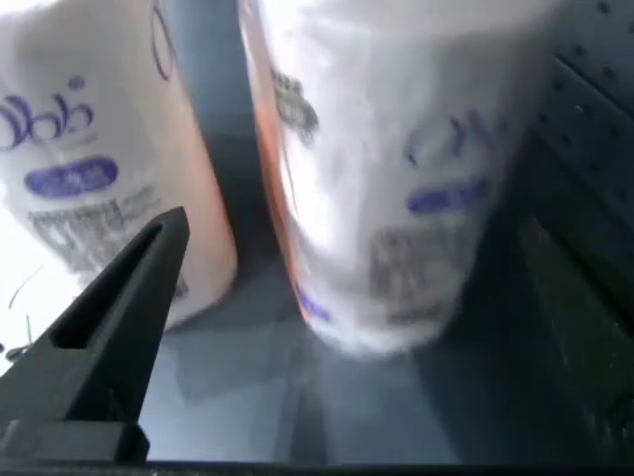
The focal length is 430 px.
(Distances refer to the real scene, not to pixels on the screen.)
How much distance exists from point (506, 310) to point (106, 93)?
198 mm

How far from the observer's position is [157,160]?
142mm

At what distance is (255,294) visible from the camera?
226mm

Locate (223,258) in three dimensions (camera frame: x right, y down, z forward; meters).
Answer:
(-0.045, 0.010, 0.211)

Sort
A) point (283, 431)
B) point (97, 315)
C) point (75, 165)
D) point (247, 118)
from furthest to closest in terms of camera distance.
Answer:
point (247, 118) > point (283, 431) > point (75, 165) > point (97, 315)

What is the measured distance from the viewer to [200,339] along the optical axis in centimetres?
21.0

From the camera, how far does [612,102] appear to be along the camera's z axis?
230 mm

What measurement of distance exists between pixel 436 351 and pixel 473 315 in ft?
0.094

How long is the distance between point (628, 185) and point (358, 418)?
0.189m

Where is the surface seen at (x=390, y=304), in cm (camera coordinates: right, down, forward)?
(3.1, 2.8, 18.2)

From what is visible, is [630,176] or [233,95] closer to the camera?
[630,176]

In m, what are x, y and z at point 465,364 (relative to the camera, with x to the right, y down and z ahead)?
(0.070, 0.059, 0.203)

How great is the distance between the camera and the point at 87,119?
0.382 ft

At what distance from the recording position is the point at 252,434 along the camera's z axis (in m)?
0.184

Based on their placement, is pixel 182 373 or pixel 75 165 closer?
pixel 75 165

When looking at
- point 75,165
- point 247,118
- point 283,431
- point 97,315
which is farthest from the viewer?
point 247,118

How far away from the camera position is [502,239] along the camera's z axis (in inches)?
9.72

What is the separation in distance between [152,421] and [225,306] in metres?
0.061

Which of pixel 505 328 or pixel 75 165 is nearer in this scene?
pixel 75 165

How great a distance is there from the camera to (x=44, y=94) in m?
0.107

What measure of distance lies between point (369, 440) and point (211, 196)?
4.87 inches

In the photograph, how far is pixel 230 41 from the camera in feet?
1.256

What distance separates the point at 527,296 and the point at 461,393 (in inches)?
2.54
